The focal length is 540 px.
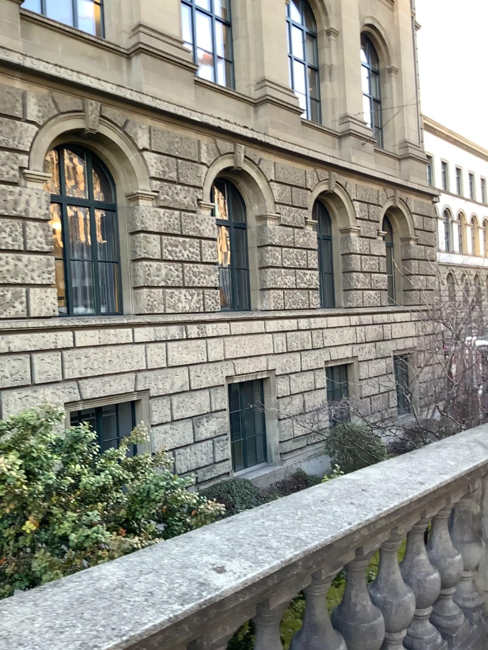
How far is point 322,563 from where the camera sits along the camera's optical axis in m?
1.74

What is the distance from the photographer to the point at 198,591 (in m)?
1.23

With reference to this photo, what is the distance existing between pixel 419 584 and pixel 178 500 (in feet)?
3.74

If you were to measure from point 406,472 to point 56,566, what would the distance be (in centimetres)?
140

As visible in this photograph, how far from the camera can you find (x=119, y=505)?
7.46 ft

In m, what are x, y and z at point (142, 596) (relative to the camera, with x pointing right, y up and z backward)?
(-0.22, -0.62, -1.19)

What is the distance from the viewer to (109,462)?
2.39 meters

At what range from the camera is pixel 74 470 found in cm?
219

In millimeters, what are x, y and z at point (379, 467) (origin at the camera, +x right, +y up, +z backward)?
(593, -653, -2348)

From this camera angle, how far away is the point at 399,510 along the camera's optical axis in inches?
78.8

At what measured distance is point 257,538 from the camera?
151cm

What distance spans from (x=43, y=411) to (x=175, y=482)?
676 millimetres

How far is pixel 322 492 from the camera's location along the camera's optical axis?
1917mm

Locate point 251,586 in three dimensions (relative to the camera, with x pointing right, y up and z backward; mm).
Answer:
(23, -704, -1407)

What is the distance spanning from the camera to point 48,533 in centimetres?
201
